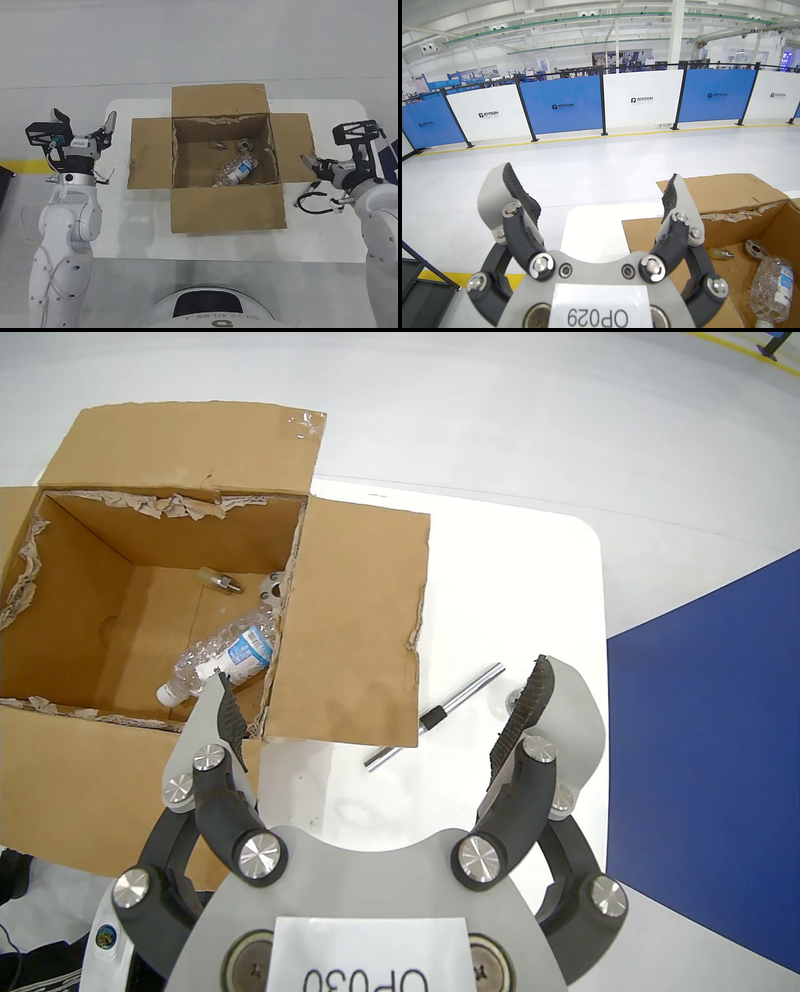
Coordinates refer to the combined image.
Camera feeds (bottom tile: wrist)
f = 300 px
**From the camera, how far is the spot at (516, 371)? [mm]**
1488 mm

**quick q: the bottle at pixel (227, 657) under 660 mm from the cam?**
yes

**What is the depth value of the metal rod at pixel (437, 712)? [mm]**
388 mm

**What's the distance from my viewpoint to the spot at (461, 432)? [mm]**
1352 mm

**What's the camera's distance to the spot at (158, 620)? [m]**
0.426 m

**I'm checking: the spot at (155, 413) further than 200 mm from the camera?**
yes

